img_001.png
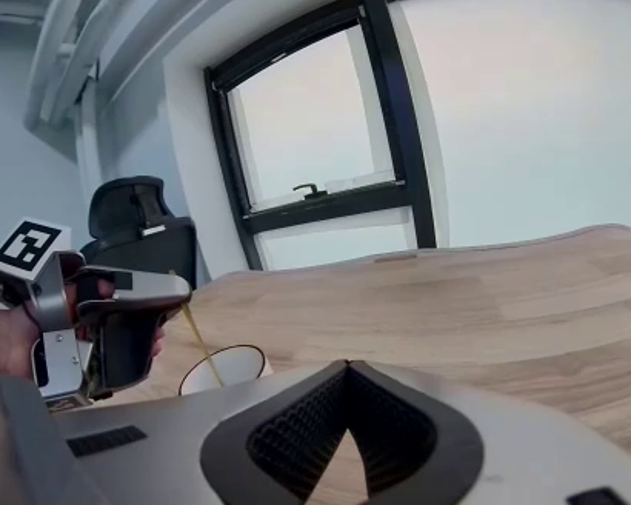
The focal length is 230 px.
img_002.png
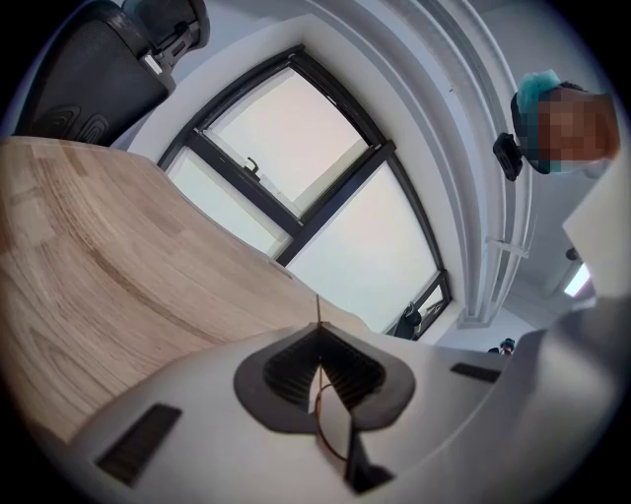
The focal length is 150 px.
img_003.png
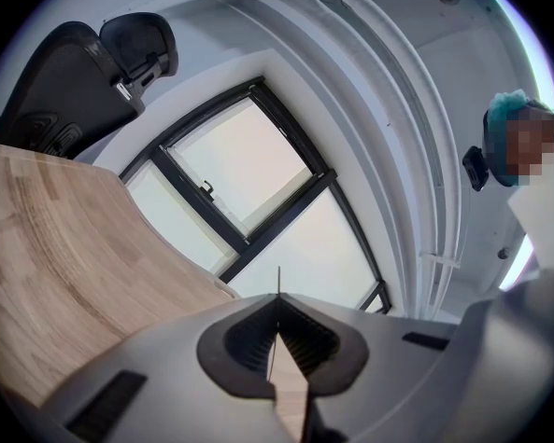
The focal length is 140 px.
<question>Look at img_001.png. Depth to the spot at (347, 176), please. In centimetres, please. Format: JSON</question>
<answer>{"result_cm": 97.2}</answer>
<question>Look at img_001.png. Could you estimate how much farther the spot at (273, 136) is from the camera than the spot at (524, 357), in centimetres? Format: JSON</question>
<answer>{"result_cm": 88.3}</answer>
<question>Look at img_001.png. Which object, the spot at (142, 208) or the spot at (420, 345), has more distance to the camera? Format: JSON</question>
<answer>{"result": "spot at (142, 208)"}</answer>
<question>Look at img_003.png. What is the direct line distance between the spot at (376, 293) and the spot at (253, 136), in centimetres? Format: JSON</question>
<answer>{"result_cm": 224.5}</answer>
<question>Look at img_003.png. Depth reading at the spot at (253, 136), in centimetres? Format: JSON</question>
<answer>{"result_cm": 86.8}</answer>
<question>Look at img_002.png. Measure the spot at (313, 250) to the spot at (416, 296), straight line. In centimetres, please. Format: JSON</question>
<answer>{"result_cm": 150.1}</answer>
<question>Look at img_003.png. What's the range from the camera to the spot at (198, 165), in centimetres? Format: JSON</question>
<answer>{"result_cm": 77.5}</answer>
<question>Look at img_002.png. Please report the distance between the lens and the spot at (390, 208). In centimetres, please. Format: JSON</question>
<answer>{"result_cm": 107.6}</answer>
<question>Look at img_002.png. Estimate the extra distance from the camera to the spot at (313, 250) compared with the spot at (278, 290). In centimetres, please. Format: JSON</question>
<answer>{"result_cm": 60.1}</answer>
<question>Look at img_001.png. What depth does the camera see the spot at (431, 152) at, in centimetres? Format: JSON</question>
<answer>{"result_cm": 77.8}</answer>
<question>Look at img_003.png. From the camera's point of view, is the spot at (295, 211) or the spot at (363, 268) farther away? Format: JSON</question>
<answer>{"result": "spot at (363, 268)"}</answer>
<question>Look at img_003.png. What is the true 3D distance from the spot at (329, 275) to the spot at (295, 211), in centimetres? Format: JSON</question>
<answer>{"result_cm": 76.5}</answer>
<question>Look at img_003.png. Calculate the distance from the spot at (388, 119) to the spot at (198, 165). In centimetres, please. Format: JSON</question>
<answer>{"result_cm": 116.1}</answer>
